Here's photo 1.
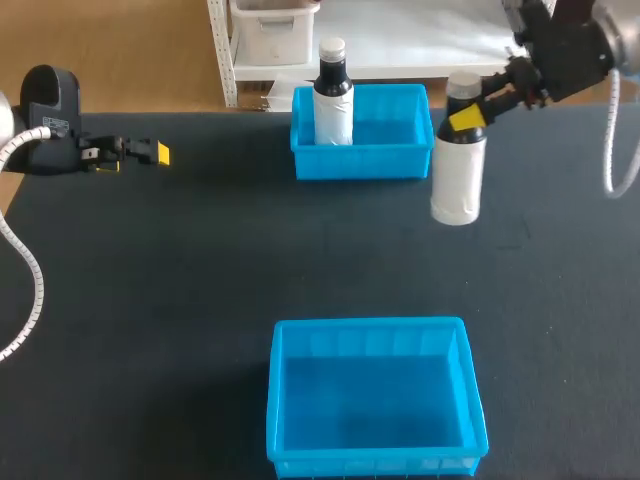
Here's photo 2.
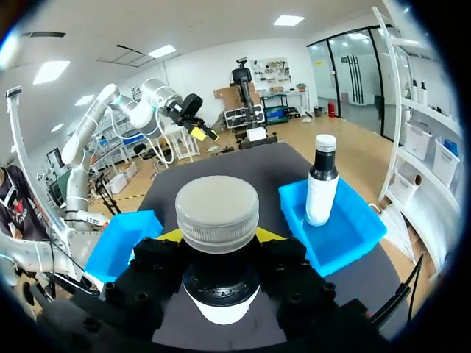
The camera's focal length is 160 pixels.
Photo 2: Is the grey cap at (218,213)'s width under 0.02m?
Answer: no
